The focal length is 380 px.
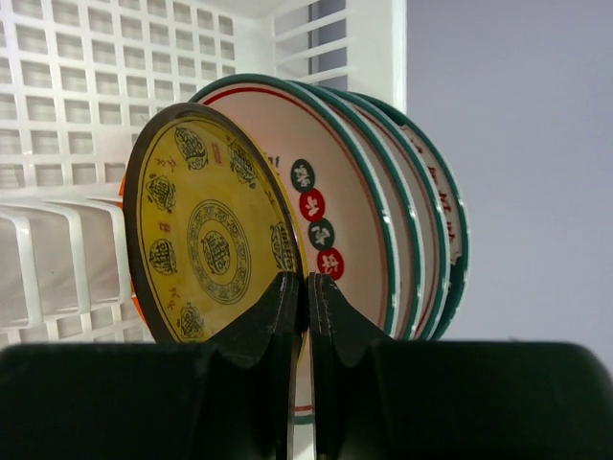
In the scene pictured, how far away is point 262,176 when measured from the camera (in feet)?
0.492

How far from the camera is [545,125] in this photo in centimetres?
30.4

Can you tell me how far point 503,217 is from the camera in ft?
1.091

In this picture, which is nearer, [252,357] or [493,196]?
[252,357]

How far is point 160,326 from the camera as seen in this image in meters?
0.216

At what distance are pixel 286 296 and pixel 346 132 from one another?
0.084m

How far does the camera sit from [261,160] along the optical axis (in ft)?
0.472

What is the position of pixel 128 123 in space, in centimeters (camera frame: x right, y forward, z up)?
(-12.2, 26.3, 7.4)

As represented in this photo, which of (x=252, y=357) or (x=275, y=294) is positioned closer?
(x=252, y=357)

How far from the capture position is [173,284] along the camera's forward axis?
209mm

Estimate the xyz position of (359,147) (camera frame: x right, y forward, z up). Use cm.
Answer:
(2.4, 16.3, 3.5)

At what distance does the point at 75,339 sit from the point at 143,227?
0.103 metres

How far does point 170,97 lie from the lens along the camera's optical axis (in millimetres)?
283

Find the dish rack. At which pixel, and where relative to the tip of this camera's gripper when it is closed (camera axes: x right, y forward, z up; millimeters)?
(76,97), offset (-145, 89, 104)

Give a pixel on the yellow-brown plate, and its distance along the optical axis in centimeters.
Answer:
(206,239), 19.2 centimeters

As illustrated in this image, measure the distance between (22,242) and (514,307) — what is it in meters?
0.366

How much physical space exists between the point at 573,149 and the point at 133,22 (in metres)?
0.342

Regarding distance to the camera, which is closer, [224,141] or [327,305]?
[327,305]

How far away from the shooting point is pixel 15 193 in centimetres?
22.0
